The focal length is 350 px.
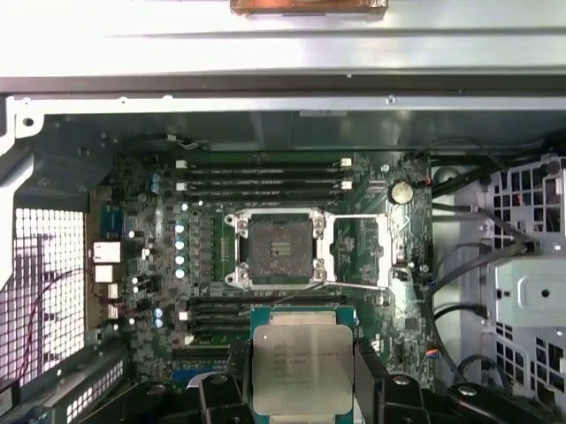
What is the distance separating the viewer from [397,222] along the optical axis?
32.9 centimetres

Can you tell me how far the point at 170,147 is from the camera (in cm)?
30.8

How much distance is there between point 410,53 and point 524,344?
29.2 cm

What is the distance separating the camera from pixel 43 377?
0.773 feet

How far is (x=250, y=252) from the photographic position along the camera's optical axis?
0.325 meters

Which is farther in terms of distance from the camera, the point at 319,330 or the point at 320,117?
the point at 320,117

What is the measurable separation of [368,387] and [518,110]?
0.530 ft

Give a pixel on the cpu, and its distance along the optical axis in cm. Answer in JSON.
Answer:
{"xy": [300, 370], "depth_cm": 14.9}

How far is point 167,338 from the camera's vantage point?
326 mm

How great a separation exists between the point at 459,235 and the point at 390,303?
9.7cm

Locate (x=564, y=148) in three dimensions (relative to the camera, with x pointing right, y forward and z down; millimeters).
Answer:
(229, 281, -54)

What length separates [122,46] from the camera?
1.150 feet

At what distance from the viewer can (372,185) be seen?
32.9cm

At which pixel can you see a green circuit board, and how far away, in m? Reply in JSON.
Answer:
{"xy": [203, 238], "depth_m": 0.322}

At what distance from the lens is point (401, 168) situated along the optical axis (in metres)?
0.330

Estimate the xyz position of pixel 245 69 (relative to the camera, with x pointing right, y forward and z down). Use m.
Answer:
(-0.036, 0.352, -0.147)

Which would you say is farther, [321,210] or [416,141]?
[321,210]

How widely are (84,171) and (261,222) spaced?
0.149m

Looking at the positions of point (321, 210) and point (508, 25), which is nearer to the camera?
point (321, 210)
